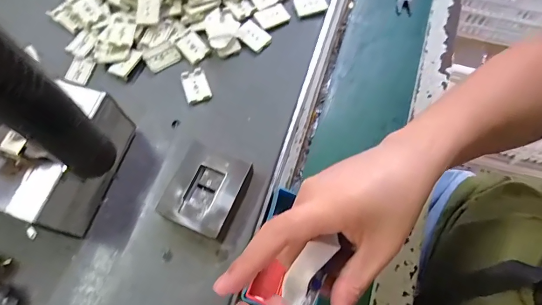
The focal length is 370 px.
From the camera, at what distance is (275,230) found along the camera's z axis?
20.6 centimetres

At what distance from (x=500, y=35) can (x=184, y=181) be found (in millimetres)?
952

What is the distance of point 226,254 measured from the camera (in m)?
0.352

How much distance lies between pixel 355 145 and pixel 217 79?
177 millimetres

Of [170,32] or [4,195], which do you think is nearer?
[4,195]

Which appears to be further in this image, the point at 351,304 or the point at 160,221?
the point at 160,221

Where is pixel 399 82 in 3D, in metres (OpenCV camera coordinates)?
(0.158, -0.086, 0.456)

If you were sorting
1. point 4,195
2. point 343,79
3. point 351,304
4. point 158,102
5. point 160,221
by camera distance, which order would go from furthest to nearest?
point 343,79, point 158,102, point 160,221, point 4,195, point 351,304

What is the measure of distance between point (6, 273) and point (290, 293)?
0.290 m

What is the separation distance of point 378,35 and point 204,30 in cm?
22.5

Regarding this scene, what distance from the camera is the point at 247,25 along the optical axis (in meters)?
0.436

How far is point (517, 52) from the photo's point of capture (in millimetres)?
323

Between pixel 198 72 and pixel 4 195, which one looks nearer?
pixel 4 195

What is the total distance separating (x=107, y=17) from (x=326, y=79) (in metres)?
0.284

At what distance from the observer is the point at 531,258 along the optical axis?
343 millimetres

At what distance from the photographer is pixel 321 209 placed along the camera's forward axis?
21.4cm

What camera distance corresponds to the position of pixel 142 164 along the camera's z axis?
398 millimetres

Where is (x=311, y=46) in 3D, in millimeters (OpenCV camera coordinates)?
(49, -128, 443)

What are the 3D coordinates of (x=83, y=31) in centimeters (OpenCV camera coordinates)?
(-22.6, -14.5, 44.5)

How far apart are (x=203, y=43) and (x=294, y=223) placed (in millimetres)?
296

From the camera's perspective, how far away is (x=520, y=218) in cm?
35.5

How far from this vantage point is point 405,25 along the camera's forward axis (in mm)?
491

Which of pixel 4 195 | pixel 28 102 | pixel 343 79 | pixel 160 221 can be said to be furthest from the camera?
pixel 343 79
